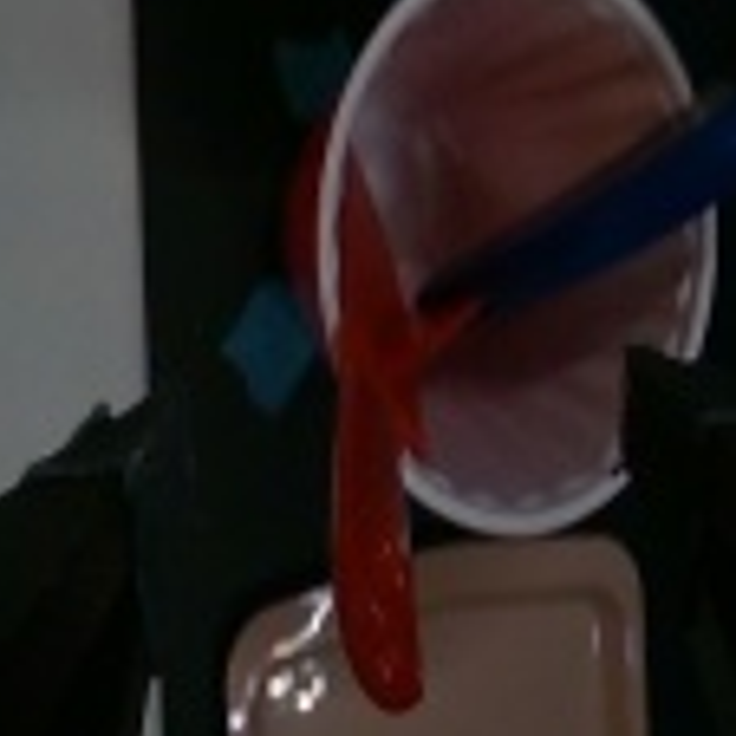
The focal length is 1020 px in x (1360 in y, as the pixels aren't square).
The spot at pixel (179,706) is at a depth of 32.4cm.
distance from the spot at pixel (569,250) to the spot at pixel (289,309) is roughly 11.6cm
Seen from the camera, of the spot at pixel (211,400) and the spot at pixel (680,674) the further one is the spot at pixel (680,674).
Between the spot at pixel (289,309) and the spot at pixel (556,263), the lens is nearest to the spot at pixel (556,263).
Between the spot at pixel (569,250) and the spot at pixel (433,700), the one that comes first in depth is the spot at pixel (569,250).
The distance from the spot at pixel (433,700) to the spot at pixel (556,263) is 16.5cm.
